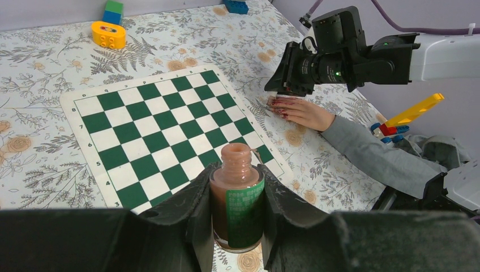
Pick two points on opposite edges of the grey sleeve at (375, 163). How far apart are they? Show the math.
True size ≈ 8.4 cm
Endpoints: (369, 175), (385, 144)
Size in pixels = √((385 − 369)² + (175 − 144)²) = 35 px
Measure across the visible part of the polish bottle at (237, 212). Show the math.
True size ≈ 5.3 cm
Endpoints: (237, 143), (237, 253)
Size in pixels = 253 − 143 = 110 px
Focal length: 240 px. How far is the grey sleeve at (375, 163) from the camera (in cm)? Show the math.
Distance from the camera = focal length × true size ÷ size in pixels = 240 × 8.4 ÷ 35 = 57.6 cm
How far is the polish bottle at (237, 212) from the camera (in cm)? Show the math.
Distance from the camera = focal length × true size ÷ size in pixels = 240 × 5.3 ÷ 110 = 11.6 cm
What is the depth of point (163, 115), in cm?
47.3
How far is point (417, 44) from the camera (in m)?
0.343
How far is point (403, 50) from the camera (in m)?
0.344
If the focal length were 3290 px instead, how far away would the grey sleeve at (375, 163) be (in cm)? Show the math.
Distance from the camera = focal length × true size ÷ size in pixels = 3290 × 8.4 ÷ 35 = 789.6 cm
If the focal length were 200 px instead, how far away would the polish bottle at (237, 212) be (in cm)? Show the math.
Distance from the camera = focal length × true size ÷ size in pixels = 200 × 5.3 ÷ 110 = 9.6 cm
